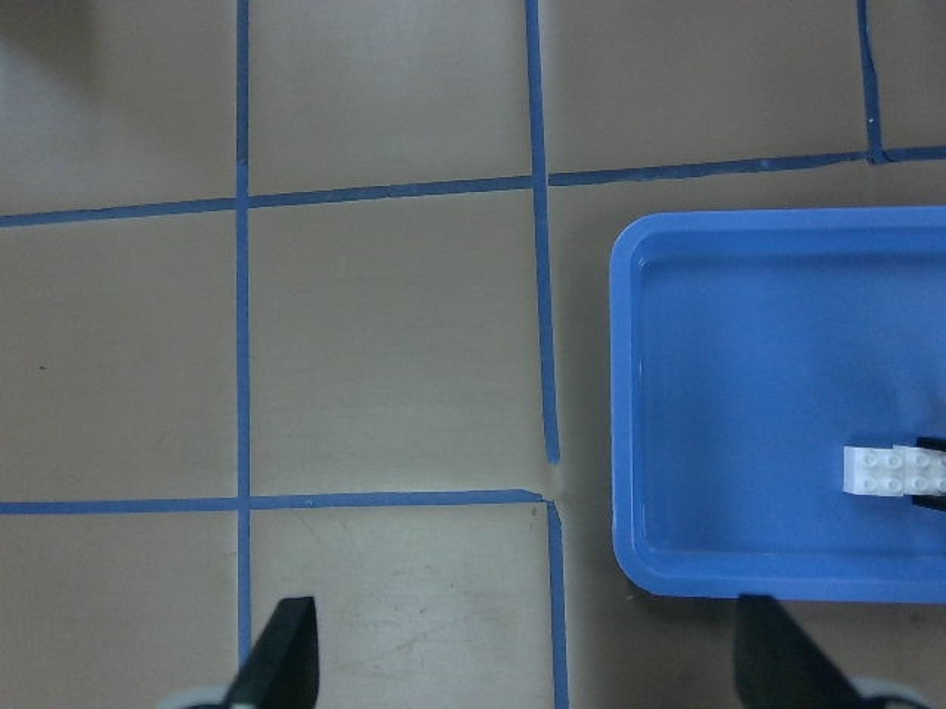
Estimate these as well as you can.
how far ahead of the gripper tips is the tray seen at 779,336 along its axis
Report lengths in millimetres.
About 343 mm.
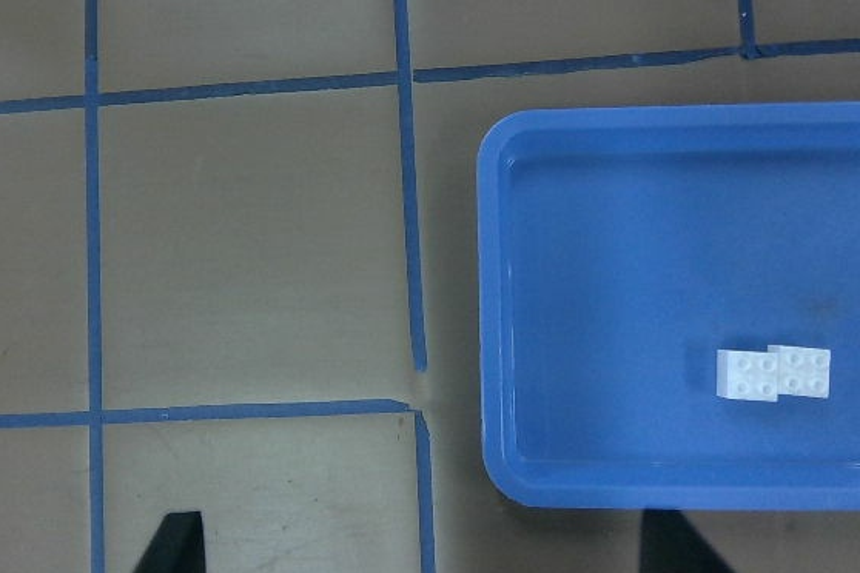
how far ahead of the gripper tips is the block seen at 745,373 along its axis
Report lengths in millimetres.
About 307 mm.
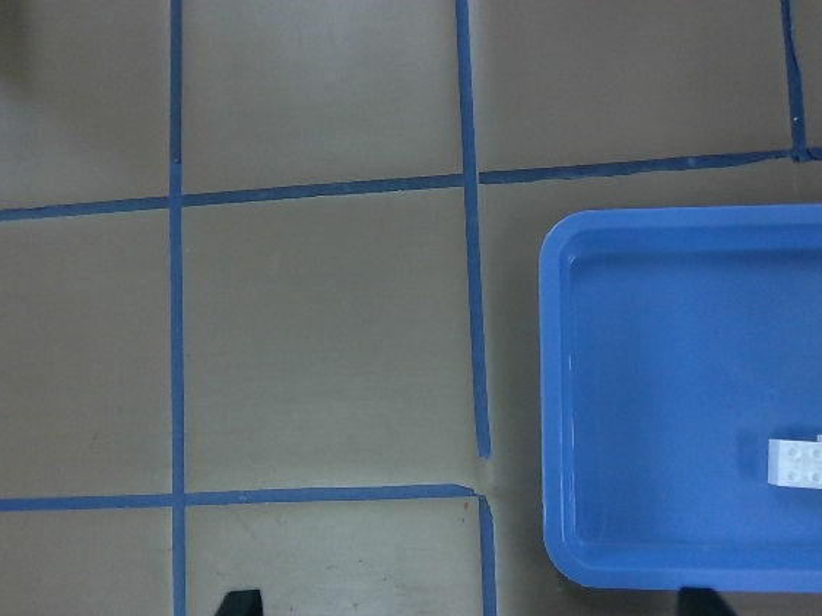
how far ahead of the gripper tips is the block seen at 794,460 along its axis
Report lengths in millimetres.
About 303 mm.
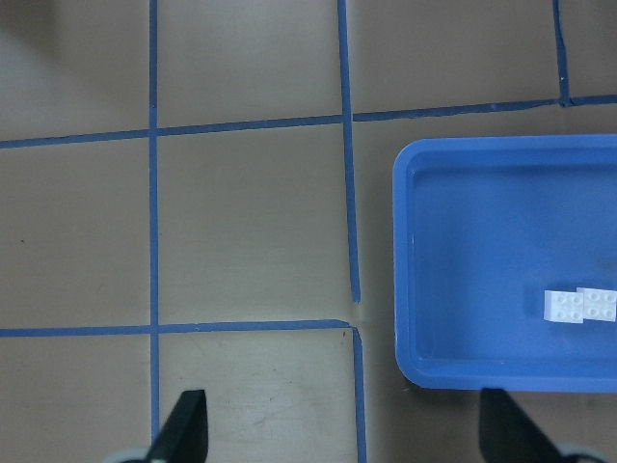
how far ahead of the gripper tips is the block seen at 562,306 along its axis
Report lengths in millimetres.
About 302 mm.
